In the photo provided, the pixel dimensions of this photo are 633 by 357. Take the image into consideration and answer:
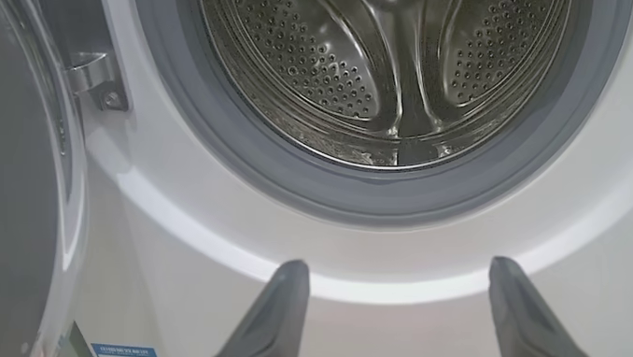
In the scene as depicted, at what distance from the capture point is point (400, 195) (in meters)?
0.403

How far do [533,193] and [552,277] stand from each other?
0.278 feet

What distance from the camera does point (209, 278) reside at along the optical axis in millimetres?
452

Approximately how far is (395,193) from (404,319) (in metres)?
0.133

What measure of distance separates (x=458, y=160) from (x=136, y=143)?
26.8 centimetres

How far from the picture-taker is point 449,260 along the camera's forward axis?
0.419 meters

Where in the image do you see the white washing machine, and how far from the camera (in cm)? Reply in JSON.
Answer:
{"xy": [189, 266], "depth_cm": 44.9}

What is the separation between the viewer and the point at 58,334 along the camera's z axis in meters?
0.230

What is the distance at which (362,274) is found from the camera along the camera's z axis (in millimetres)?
442

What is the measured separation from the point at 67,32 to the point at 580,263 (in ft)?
1.437

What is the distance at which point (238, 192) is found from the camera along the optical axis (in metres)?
0.423

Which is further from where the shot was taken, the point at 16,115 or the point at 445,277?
the point at 445,277

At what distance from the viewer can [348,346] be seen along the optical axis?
0.471 metres

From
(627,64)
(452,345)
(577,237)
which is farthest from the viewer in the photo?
(452,345)

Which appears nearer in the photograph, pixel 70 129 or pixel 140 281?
pixel 70 129

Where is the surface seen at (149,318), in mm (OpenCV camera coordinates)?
(-170, 145, 497)

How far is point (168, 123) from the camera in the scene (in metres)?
0.403

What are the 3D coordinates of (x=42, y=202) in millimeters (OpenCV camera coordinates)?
(-123, 12, 236)
